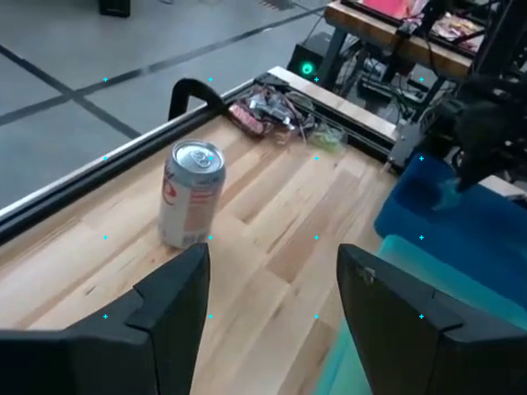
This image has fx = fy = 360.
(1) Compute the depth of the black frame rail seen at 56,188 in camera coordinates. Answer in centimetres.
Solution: 42.1 centimeters
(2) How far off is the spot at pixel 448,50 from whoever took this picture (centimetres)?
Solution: 156.0 centimeters
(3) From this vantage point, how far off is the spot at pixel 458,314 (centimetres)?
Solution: 6.7 centimeters
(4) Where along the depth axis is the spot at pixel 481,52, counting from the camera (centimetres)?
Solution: 59.1 centimeters
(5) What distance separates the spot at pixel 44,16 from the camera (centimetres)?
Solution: 270.0 centimeters
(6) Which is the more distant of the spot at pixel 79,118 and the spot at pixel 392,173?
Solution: The spot at pixel 79,118
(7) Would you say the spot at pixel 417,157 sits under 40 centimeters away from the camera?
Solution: Nope
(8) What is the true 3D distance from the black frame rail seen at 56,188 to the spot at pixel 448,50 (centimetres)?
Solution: 166.3 centimeters
